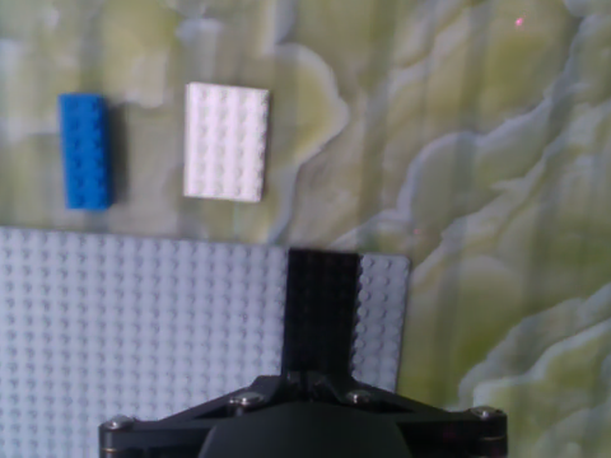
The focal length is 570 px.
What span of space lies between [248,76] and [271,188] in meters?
0.048

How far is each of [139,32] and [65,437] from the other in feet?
0.619

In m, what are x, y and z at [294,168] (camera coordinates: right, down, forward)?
(-0.005, -0.026, 0.251)

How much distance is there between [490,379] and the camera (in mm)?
277

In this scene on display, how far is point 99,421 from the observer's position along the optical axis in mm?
273

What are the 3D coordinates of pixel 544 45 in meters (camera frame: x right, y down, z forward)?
(0.100, -0.077, 0.240)

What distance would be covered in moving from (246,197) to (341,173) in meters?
0.043

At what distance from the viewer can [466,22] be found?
0.779 feet

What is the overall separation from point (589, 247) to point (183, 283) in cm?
18.5

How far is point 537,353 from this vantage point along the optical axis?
0.899ft

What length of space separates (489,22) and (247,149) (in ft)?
0.373

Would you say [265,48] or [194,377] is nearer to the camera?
[265,48]

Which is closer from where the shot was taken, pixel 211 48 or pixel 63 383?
pixel 211 48

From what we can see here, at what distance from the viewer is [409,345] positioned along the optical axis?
27.2 centimetres

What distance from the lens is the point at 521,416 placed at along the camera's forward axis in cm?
28.2

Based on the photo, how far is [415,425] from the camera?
11.6 centimetres

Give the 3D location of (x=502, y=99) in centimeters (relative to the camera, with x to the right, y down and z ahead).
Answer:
(8.4, -5.5, 24.5)

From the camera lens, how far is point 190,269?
257 millimetres

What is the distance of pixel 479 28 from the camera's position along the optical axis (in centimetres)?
23.8
